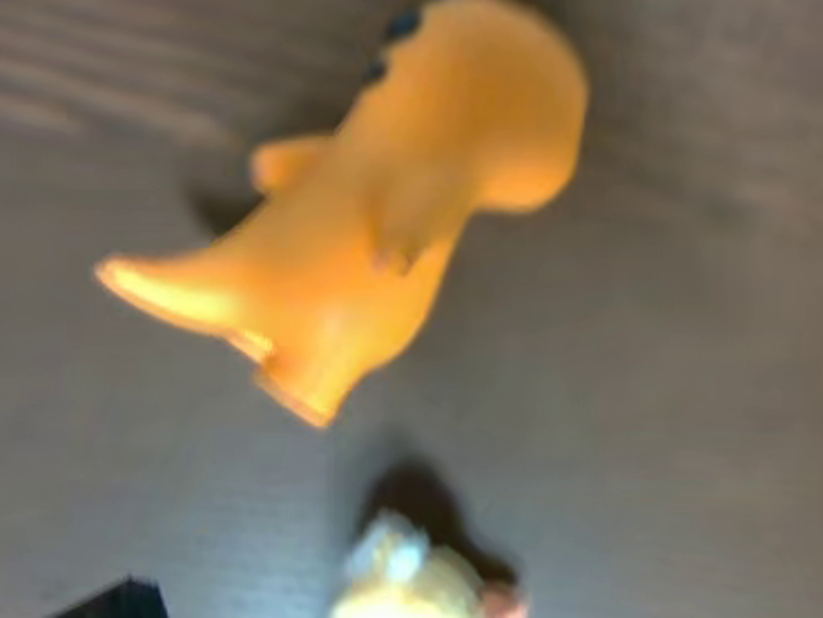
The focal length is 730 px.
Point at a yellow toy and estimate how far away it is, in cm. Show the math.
Pixel: (453, 143)
Edges: (221, 336), (544, 22)
Apparent size = sqrt((544 - 221)^2 + (336 - 22)^2) = 450 px
Actual size ≈ 12.9 cm
Depth = focal length * actual size / apparent size = 730 * 12.9 / 450 = 20.9 cm
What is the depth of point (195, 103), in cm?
24.8
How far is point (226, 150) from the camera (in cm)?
24.9
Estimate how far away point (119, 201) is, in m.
0.24
